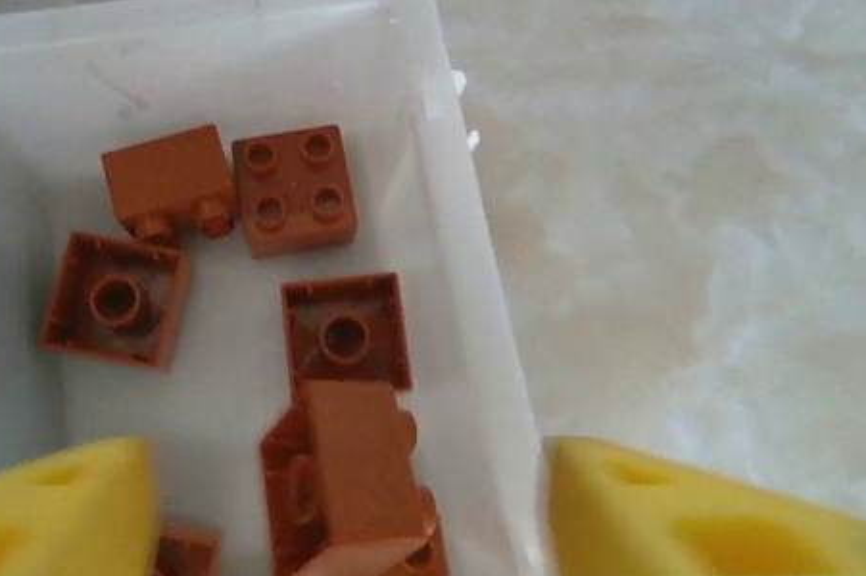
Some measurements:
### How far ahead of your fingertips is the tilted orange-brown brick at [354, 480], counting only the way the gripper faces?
Around 14 millimeters

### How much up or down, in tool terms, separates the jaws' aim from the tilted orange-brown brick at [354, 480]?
16 millimeters down

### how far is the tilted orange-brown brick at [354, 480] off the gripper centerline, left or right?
1 millimeter right

